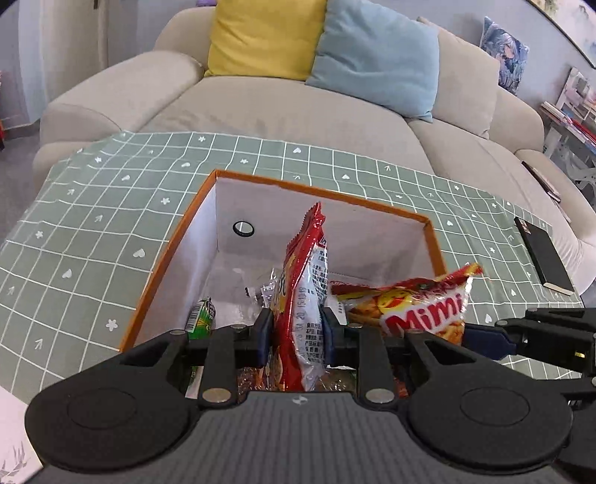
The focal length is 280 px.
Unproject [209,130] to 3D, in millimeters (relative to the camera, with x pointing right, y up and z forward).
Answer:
(-186, 246, 521)

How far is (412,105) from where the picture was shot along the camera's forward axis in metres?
0.788

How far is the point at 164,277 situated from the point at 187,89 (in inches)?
31.78

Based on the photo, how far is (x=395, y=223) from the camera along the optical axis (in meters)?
0.262

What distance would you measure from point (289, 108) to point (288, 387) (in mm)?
682

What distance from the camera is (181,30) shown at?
78.0 cm

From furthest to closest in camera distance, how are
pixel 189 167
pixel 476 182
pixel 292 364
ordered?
pixel 476 182, pixel 189 167, pixel 292 364

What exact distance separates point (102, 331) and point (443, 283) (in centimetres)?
30.5

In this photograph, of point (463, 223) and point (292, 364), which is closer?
point (292, 364)

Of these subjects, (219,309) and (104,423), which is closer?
(104,423)

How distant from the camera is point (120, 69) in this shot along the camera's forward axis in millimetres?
579

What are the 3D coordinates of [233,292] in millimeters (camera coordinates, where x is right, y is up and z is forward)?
(-71, -48, 292)

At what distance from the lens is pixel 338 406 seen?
0.186ft

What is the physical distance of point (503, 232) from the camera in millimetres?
493

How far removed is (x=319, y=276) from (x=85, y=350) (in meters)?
0.258

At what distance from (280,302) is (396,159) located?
1.839ft

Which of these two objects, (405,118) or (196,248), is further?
(405,118)

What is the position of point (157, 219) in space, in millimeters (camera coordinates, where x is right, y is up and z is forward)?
(-192, 40, 342)

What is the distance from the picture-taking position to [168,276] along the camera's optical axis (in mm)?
180

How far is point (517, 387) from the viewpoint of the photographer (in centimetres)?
4.9

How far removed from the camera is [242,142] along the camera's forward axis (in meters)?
0.510

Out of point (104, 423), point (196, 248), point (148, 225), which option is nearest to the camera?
point (104, 423)

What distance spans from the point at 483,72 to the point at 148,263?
1307 millimetres
